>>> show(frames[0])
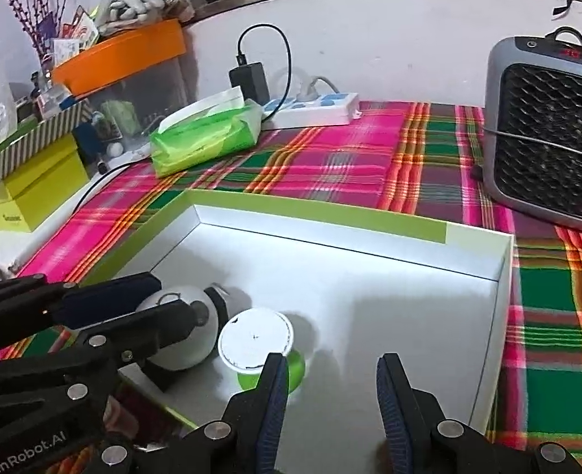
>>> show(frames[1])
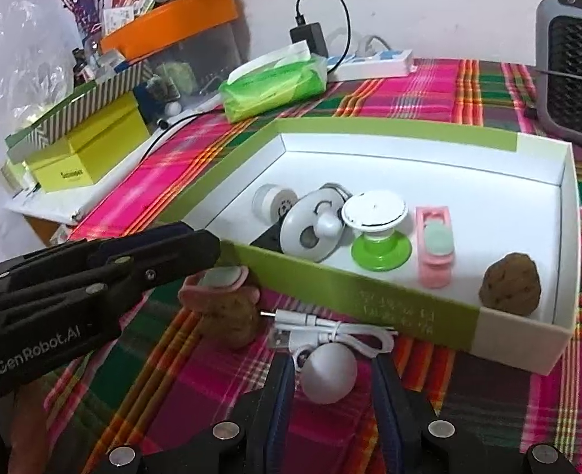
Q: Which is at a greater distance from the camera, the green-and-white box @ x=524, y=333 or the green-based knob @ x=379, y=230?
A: The green-based knob is more distant.
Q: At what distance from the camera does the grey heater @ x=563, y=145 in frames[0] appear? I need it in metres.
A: The camera is 0.169 metres from the grey heater @ x=563, y=145 in frames[0].
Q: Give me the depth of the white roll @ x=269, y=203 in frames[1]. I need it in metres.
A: Approximately 0.217 metres.
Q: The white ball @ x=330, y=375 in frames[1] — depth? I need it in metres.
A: The depth is 0.119 metres.
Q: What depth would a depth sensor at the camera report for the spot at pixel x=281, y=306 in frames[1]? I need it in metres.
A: It's roughly 0.184 metres from the lens.
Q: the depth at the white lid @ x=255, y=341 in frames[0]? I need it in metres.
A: Close to 0.143 metres.
